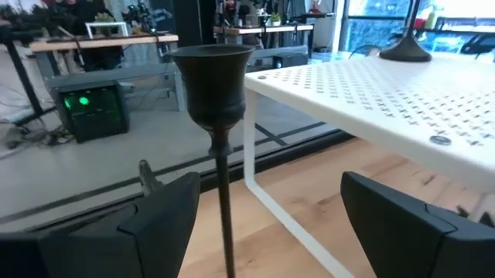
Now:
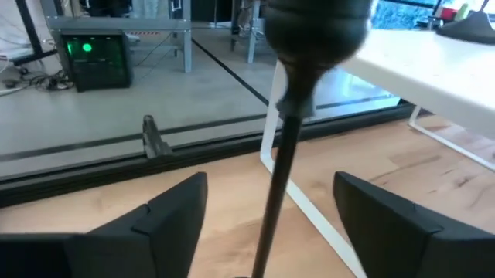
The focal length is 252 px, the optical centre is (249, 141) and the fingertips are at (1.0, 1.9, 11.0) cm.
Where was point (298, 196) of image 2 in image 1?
[279, 213]
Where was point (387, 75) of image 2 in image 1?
[316, 107]
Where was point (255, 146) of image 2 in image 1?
[239, 174]
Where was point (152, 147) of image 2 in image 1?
[148, 187]
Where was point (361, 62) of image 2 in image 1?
[296, 97]
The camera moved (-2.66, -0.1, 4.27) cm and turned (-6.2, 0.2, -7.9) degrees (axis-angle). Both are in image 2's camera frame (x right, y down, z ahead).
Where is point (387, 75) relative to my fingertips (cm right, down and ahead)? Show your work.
Same point in image 1: (316, 107)
Lens distortion: small
With the camera's turn undone = (316, 107) rotated by (6.2, -0.2, 7.9) degrees = (322, 89)
Disparity in x = 322 - 387 = -65 px
Pixels from centre = 322 - 249 = 73 px
Depth = (focal length × move right - pixels from centre × move ahead) / disparity = (252 × (-2.66) - 73 × 4.27) / (-65) = (-670.32 - 311.71) / (-65) = -982.03 / (-65) = 15.1 cm
Right of the camera = (x - centre x) × depth / focal length = (387 - 249) × 15.1 / 252 = 8.3 cm
Down from the camera = (y - centre y) × depth / focal length = (75 - 141) × 15.1 / 252 = -4.0 cm
From the fingertips = (right, down, depth) - fingertips = (8.3, -4.0, 15.1) - (1.0, 1.9, 11.0) = (7.3, -5.9, 4.1) cm
Between the fingers? no
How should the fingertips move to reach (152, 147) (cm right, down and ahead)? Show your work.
Same point in image 1: (148, 187)
Lens distortion: small
With the camera's turn undone = (148, 187) rotated by (6.2, -0.2, 7.9) degrees = (145, 145)
Disparity in x = 145 - 152 = -7 px, too small to triangulate
Depth ≈ 27.9 cm
Right of the camera = (x - centre x) × depth / focal length = (152 - 249) × 27.9 / 252 = -10.7 cm
Down from the camera = (y - centre y) × depth / focal length = (147 - 141) × 27.9 / 252 = 0.7 cm
From the fingertips = (right, down, depth) - fingertips = (-10.7, 0.7, 27.9) - (1.0, 1.9, 11.0) = (-11.7, -1.2, 16.9) cm
Between the fingers? no
